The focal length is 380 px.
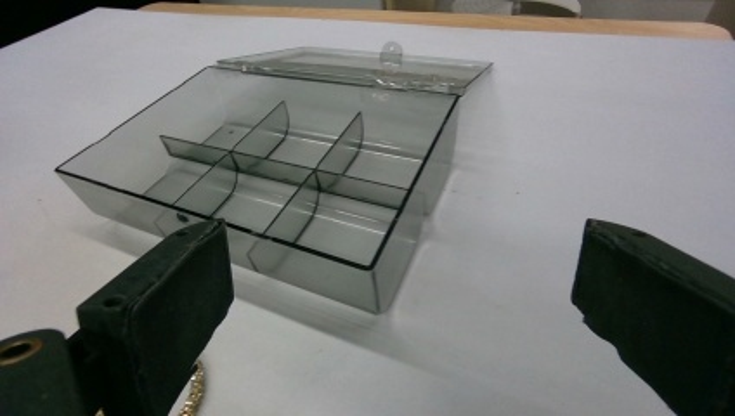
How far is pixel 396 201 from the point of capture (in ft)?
0.648

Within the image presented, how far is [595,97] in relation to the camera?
10.59 inches

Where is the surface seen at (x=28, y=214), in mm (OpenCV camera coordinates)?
(-220, 4, 243)

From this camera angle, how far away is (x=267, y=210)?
0.715 ft

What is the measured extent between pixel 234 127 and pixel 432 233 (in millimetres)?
178

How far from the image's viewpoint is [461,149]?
243 mm

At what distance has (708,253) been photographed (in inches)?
6.74

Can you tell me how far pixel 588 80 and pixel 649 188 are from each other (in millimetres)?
121

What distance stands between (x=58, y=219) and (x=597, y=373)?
303 millimetres

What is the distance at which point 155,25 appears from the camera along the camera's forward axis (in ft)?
1.634

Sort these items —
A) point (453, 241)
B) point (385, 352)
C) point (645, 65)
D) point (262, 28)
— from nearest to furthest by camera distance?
point (385, 352) < point (453, 241) < point (645, 65) < point (262, 28)

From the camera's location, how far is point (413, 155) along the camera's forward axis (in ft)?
0.783

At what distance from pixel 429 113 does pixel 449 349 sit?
0.131 metres

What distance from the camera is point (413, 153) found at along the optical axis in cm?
24.0

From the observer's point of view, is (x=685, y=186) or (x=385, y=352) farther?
(x=685, y=186)

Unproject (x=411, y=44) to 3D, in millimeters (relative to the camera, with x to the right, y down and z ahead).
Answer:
(43, -158, 364)

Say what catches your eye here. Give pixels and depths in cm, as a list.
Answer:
- box [382,260]: 13.8 cm

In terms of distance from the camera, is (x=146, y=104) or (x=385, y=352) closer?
(x=385, y=352)
